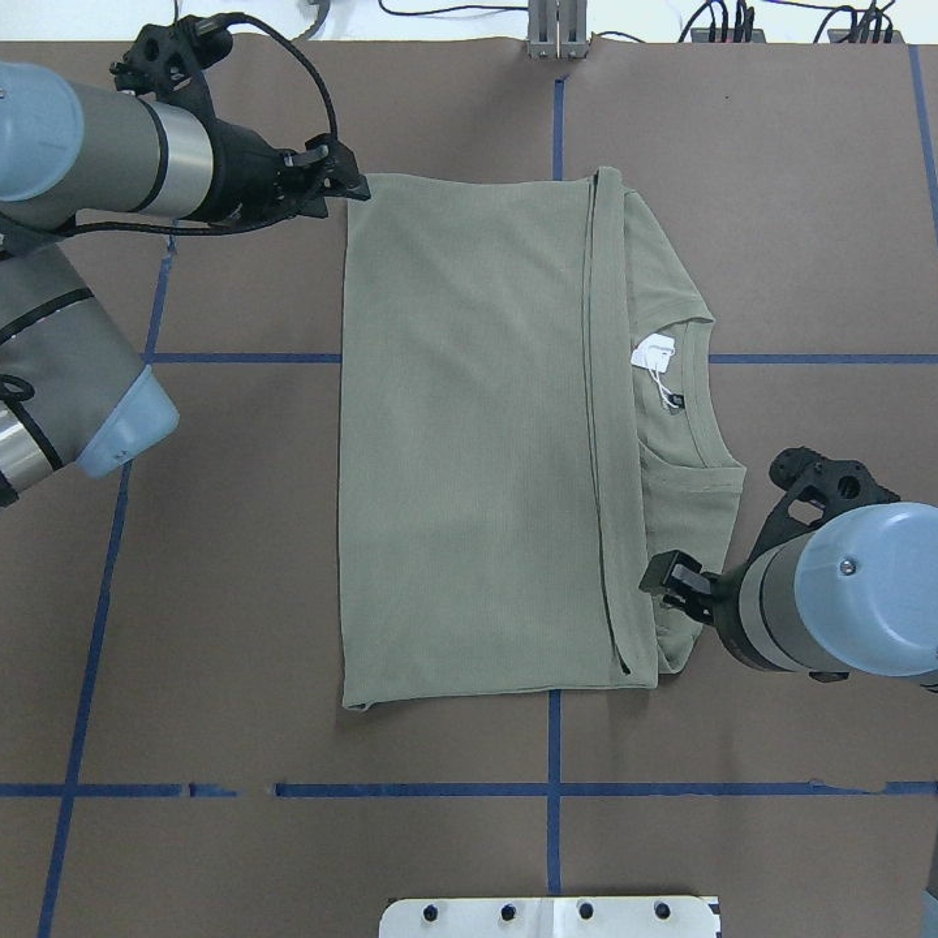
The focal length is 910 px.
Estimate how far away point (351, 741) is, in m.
0.767
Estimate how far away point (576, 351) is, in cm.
89.6
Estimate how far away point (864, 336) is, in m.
0.909
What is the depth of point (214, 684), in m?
0.786
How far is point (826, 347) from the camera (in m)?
0.904
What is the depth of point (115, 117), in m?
0.554
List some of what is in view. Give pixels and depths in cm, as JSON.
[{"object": "white paper price tag", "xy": [654, 353], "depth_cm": 89.7}, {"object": "aluminium frame post", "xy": [556, 29], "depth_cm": 99.1}]
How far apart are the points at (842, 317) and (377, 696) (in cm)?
57.8
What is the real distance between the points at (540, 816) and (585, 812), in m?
0.038
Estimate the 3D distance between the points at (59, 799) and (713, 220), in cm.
80.9
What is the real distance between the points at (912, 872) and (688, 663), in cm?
24.1
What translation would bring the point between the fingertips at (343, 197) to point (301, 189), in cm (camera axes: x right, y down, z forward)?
-0.6, 2.4, -10.2
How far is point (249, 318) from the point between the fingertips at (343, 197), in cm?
17.9
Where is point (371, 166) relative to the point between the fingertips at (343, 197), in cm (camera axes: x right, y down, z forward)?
-1.4, -8.5, 17.3
